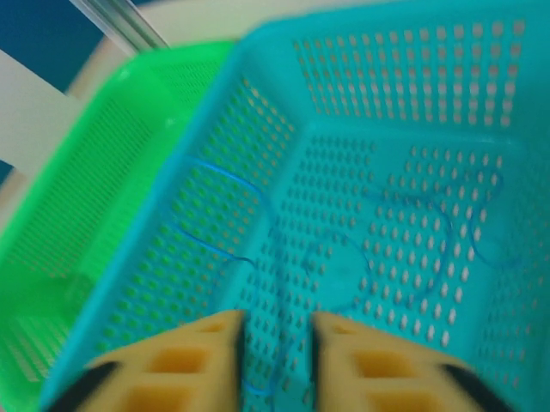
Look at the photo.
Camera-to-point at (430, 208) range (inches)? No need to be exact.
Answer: 10 inches
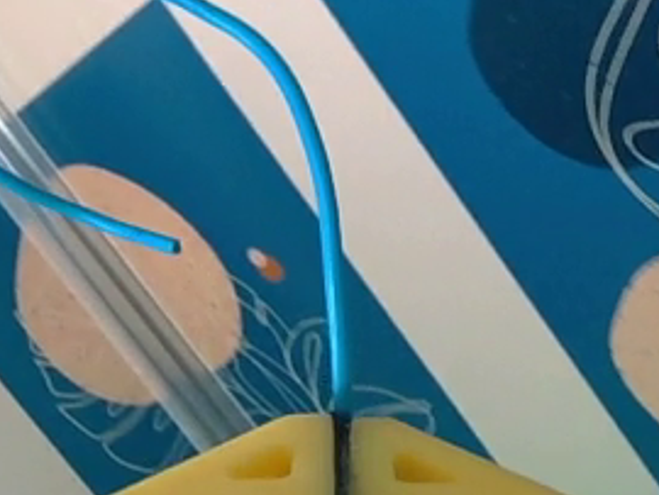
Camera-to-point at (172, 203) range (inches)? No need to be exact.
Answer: 32 inches
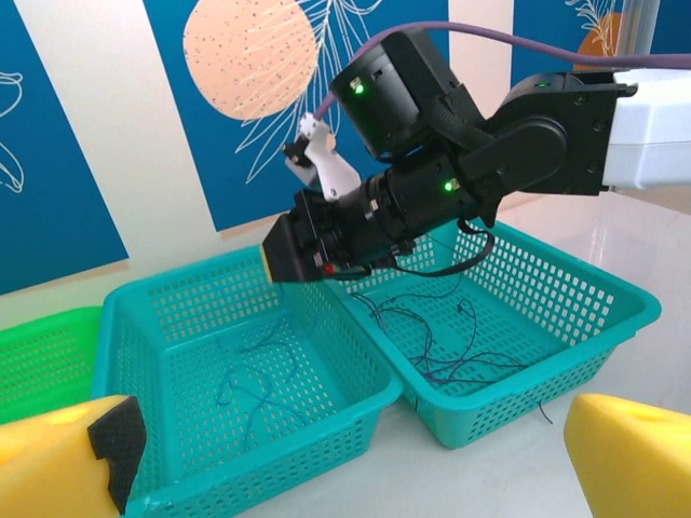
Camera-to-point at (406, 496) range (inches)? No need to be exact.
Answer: 15 inches
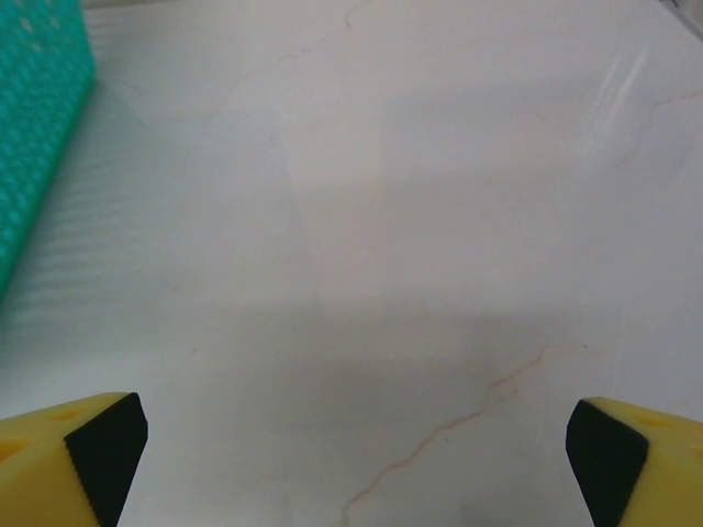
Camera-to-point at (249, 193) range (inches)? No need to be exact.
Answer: 10 inches
